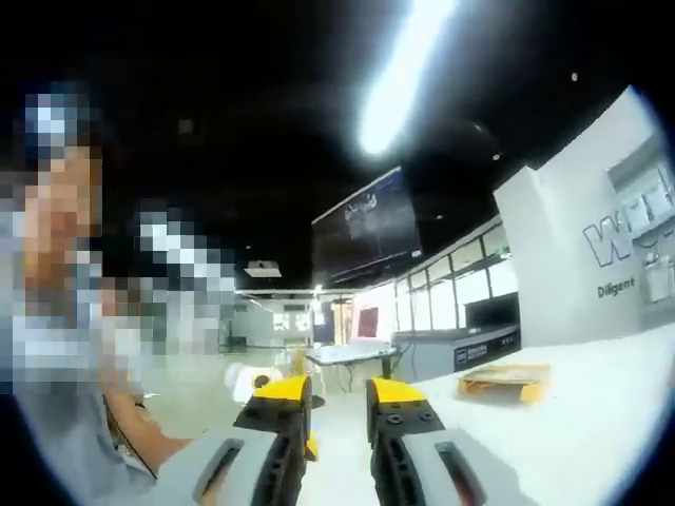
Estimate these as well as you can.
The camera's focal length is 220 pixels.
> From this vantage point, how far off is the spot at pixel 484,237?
Approximately 342.8 cm.
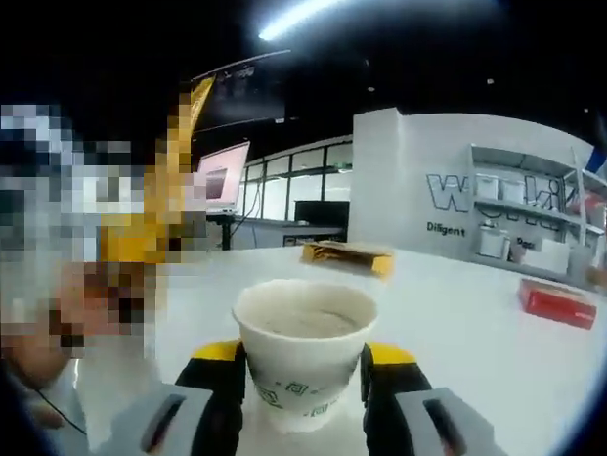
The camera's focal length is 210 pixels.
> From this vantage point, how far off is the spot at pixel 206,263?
Approximately 45.6 cm.
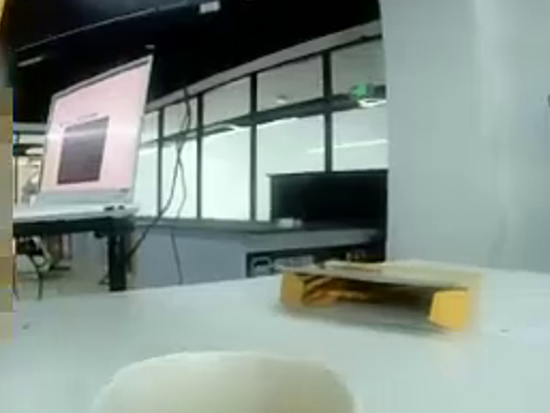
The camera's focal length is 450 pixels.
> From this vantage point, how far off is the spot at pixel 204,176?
Approximately 543.0 cm.
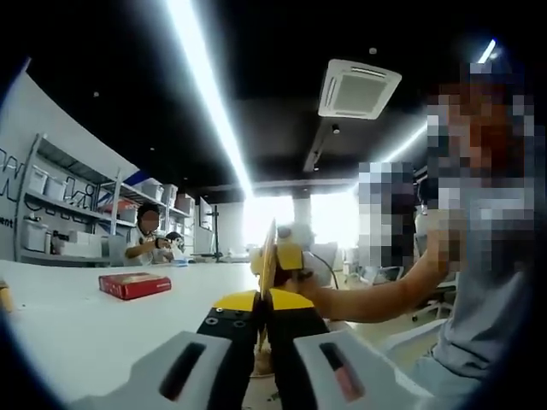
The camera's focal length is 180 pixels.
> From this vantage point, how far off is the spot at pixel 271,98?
Approximately 206.6 cm.
